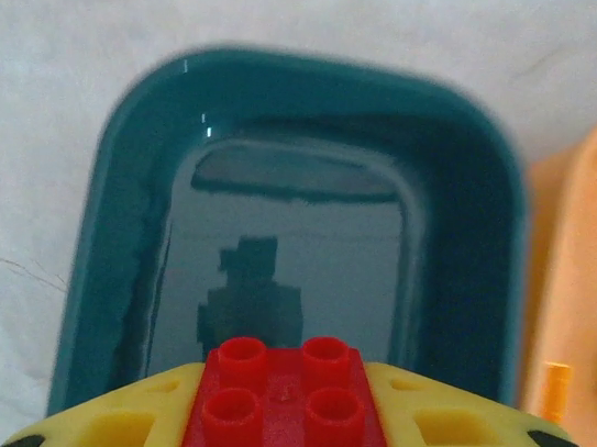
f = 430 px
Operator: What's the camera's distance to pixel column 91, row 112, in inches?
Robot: 8.4
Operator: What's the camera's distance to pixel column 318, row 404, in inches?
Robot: 2.5
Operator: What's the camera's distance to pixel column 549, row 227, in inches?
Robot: 6.9
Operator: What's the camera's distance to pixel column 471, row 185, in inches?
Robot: 7.4
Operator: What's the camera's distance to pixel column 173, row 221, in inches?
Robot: 8.3
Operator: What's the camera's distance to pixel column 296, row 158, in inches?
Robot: 8.6
